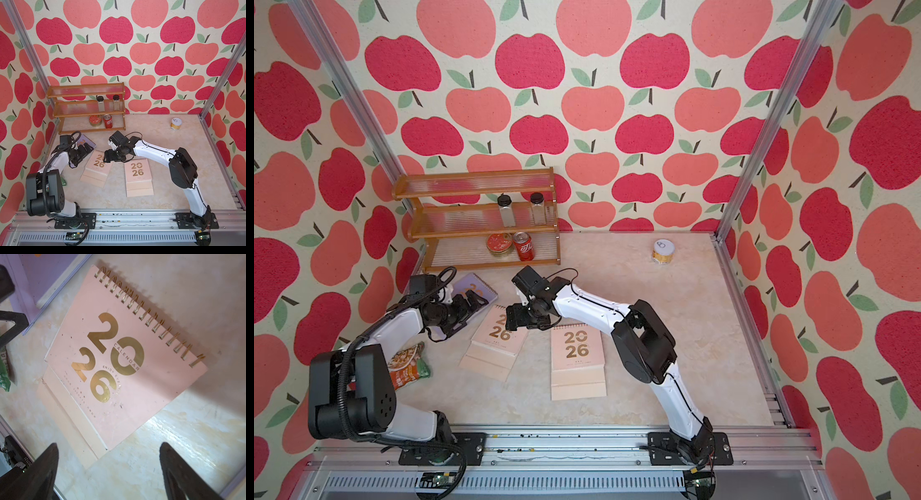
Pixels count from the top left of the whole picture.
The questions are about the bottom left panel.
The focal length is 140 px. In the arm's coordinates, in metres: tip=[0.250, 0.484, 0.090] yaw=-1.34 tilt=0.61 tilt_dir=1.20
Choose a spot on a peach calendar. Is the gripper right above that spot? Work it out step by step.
Peach calendar: pixel (122, 360)
Where the gripper would land: (140, 413)
Offset right in the picture ≈ -0.021 m
Offset up in the picture ≈ 0.056 m
Picture right, in the arm's axes = (cos(yaw), sin(yaw)) = (cos(-1.34), sin(-1.34)) = (0.229, -0.973)
Picture up, in the arm's axes = (-sin(yaw), cos(yaw)) = (0.973, 0.229)
Move = offset right * picture right + offset up * picture up = -0.021 * (0.229, -0.973) + 0.056 * (0.973, 0.229) = (0.050, 0.033) m
Goal = tip + move = (0.250, 0.484) + (0.050, 0.033) = (0.300, 0.517) m
Length of the move = sqrt(0.050^2 + 0.033^2) = 0.060 m
Lined up (within 0.02 m)? 0.060 >= 0.02, so no
